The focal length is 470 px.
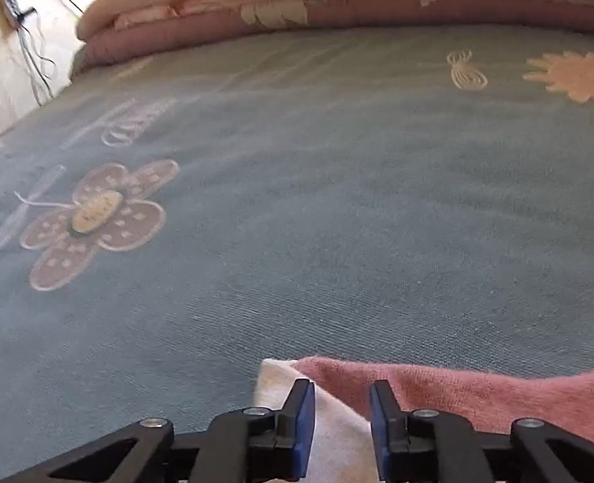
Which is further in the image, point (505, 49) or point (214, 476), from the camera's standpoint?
point (505, 49)

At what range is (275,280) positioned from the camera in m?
0.239

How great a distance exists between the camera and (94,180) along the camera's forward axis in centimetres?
41.3

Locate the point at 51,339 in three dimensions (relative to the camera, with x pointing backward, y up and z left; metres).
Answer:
(-0.255, -0.056, 0.150)

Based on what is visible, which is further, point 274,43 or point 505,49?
point 274,43

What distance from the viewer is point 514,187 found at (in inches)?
9.77

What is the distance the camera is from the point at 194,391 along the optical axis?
19.9cm

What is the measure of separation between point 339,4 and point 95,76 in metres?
0.521

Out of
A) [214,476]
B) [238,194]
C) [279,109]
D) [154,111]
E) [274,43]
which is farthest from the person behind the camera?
[274,43]

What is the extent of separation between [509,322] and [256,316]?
0.116 m

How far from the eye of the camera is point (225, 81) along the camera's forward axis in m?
0.527

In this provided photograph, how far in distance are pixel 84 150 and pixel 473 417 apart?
482 millimetres

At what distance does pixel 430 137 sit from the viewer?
310 mm

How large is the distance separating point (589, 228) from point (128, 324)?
25.0 cm

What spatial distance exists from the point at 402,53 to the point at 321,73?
0.087 meters

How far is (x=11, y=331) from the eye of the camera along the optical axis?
0.277 meters

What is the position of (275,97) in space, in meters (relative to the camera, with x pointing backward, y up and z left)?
(-0.442, 0.139, 0.022)

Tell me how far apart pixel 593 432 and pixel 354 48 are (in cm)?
48.2

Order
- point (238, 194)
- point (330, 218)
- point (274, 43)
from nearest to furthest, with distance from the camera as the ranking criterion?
1. point (330, 218)
2. point (238, 194)
3. point (274, 43)

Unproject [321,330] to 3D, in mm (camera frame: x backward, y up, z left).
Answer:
(-206, -39, -11)

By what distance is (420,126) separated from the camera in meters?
0.326

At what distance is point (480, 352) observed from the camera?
0.574ft
